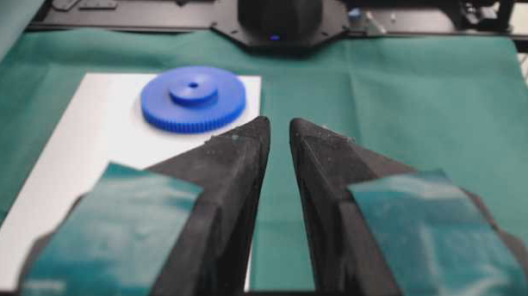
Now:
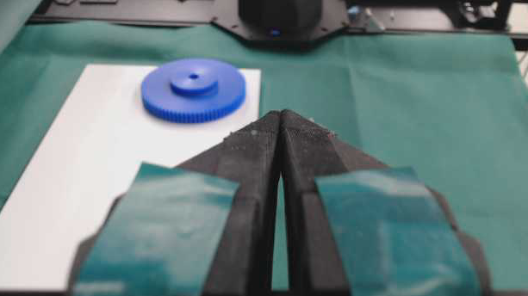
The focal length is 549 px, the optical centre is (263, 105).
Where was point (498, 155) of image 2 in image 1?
[501, 162]
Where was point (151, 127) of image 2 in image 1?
[150, 138]
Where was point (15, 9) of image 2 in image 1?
[13, 18]
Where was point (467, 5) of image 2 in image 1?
[468, 6]
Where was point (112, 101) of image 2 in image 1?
[111, 112]
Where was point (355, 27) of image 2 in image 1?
[355, 31]
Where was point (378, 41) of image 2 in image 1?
[379, 45]
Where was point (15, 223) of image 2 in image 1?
[15, 240]
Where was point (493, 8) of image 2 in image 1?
[495, 8]
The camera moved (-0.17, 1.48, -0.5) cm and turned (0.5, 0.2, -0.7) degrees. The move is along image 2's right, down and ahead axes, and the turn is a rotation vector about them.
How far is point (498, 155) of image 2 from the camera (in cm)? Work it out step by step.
In image 1: (501, 162)
Lens distortion: small
Without the rotation = (501, 162) rotated by (-0.5, -0.2, 0.7) degrees = (498, 170)
Parallax in y = 170 − 155 = 15 px
Pixels from centre = 170 − 105 = 65 px
Depth = (focal length × move down − pixels from centre × move ahead) ÷ parallax = (549 × 1.48 − 65 × (-0.5)) ÷ 15 = (812.52 − (-32.5)) ÷ 15 = 845.02 ÷ 15 = 56.3 cm
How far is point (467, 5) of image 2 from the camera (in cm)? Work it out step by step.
In image 1: (468, 6)
Lens distortion: small
Without the rotation = (468, 6) rotated by (-0.5, -0.2, 0.7) degrees = (467, 14)
Parallax in y = 14 − 5 = 9 px, too small to triangulate
Depth ≈ 88.0 cm
